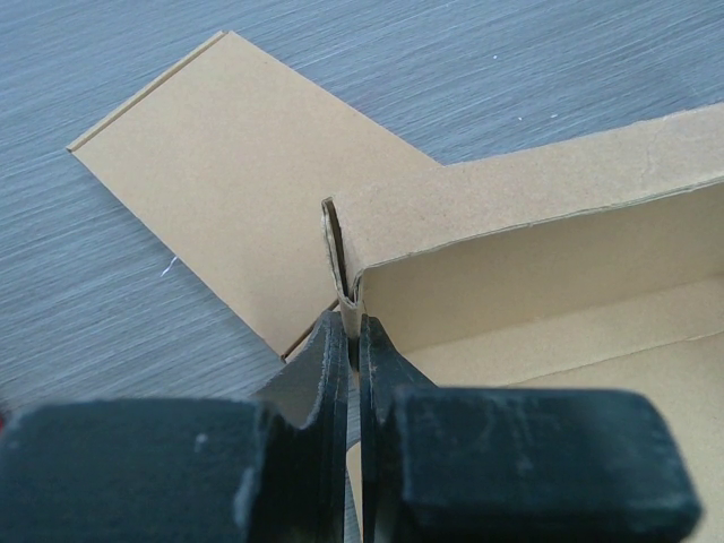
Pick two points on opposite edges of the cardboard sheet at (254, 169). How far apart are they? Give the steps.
Actual size ~ 12.9 cm
Opposite edges: (176, 251), (328, 94)
Size in pixels = sqrt((328 - 176)**2 + (251 - 94)**2) = 219 px
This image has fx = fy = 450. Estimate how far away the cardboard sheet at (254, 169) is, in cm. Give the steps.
Depth = focal length * actual size / size in pixels = 450 * 12.9 / 219 = 26.5 cm
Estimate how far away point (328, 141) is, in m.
0.253
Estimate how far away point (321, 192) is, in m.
0.239
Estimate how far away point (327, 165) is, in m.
0.246
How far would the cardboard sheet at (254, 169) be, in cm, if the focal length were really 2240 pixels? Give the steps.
Depth = focal length * actual size / size in pixels = 2240 * 12.9 / 219 = 131.9 cm
